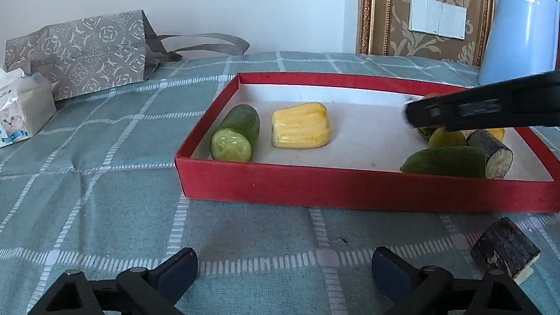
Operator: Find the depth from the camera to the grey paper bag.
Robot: The grey paper bag has a depth from the camera of 357 mm.
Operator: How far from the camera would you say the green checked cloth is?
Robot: The depth of the green checked cloth is 193 mm.
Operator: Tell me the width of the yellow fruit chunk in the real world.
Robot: The width across the yellow fruit chunk works out to 48 mm.
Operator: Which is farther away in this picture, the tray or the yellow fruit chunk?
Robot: For the tray versus the yellow fruit chunk, the deeper object is the yellow fruit chunk.
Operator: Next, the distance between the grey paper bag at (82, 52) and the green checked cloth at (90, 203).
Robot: The grey paper bag and the green checked cloth sit about 323 mm from each other.
